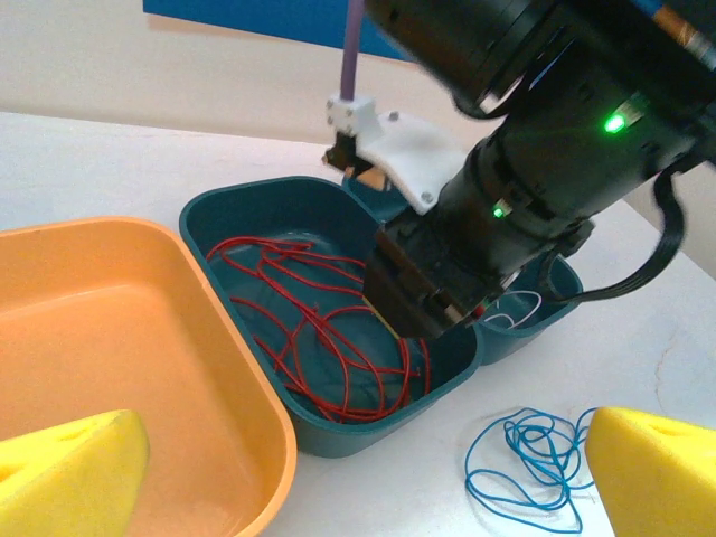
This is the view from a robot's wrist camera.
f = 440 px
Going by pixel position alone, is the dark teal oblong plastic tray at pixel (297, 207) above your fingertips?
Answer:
Yes.
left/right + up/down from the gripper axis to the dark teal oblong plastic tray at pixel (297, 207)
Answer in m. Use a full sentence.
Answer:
The sideways and vertical offset from the gripper's axis to the dark teal oblong plastic tray at pixel (297, 207) is 0.064 m left and 0.061 m down.
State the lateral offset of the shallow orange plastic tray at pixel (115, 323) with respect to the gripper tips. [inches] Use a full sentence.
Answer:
The TCP must translate sideways to align with the shallow orange plastic tray at pixel (115, 323), by 7.2 in left.
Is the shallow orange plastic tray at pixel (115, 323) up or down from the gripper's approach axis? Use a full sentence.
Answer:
In gripper coordinates, pointing straight at the shallow orange plastic tray at pixel (115, 323) requires the gripper to move down.
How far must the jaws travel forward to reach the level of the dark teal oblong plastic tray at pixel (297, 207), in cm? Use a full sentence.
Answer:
Along the tool axis, the dark teal oblong plastic tray at pixel (297, 207) sits beyond the tool tip by 34.4 cm.
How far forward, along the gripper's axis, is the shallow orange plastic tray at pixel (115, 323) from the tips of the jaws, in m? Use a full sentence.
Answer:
The forward distance from the fingertips along the gripper's axis to the shallow orange plastic tray at pixel (115, 323) is 0.203 m.
